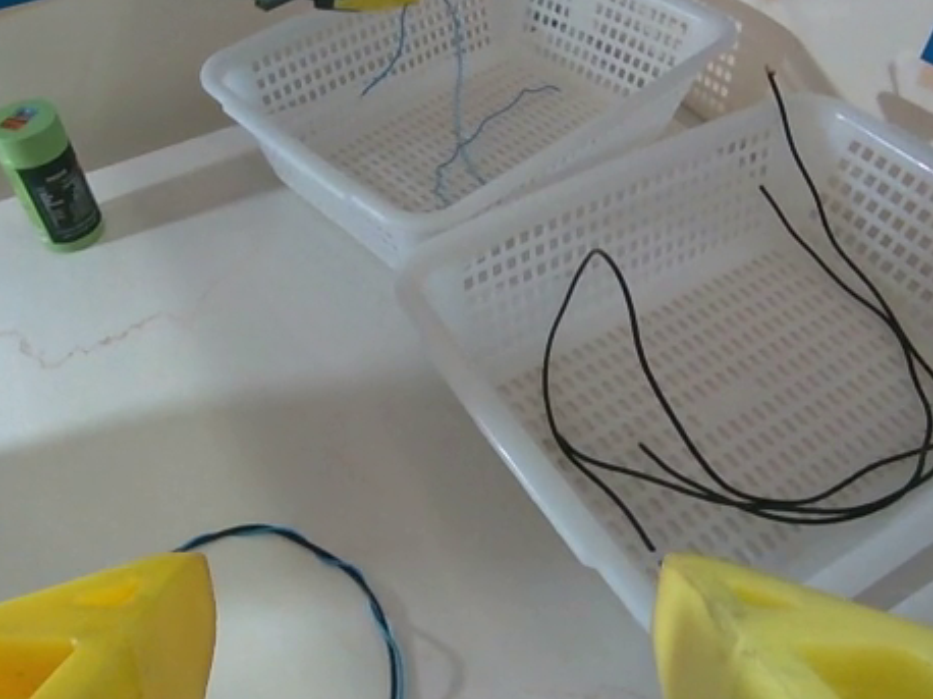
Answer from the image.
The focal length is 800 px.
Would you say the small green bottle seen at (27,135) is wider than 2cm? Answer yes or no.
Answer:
Yes
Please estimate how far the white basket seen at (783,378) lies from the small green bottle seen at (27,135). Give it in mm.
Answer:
524
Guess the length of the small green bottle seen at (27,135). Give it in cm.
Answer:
11.4
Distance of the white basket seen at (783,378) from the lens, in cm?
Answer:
50.6
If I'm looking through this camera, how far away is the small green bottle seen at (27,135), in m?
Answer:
0.540
